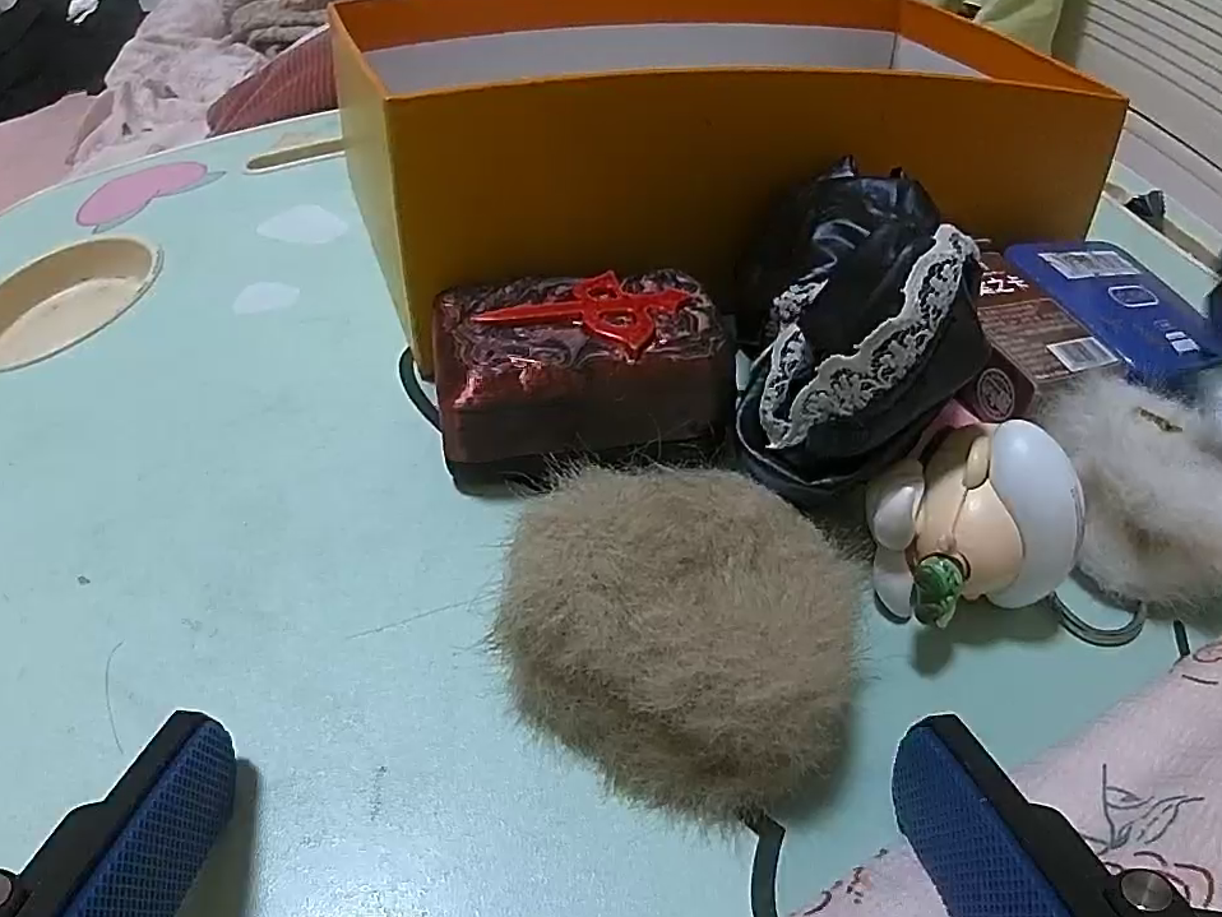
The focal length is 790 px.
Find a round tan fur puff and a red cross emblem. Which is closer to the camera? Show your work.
Round tan fur puff: at (681, 647), depth ≈ 11.4 cm
Red cross emblem: at (623, 319), depth ≈ 16.2 cm
Depths: 11.4 < 16.2
Closer: round tan fur puff
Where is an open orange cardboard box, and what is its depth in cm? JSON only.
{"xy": [732, 124], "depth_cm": 17.2}
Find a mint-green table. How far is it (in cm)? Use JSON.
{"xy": [56, 564], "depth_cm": 15.7}
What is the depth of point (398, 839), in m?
0.120
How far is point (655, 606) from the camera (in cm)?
11.8
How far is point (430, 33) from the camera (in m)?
0.236
